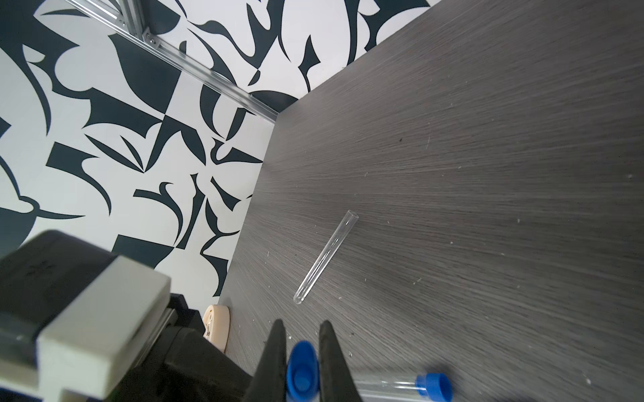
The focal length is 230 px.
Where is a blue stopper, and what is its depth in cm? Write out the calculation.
Pixel: (302, 372)
Endpoints: (286, 371), (318, 370)
Apparent size = √((318 - 286)² + (371 - 370)²) = 32 px
Real size ≈ 1.0 cm
Depth = focal length × real size / apparent size = 230 × 1.0 / 32 = 7.2 cm
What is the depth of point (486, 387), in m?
0.141
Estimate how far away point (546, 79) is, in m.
0.166
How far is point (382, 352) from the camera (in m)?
0.205
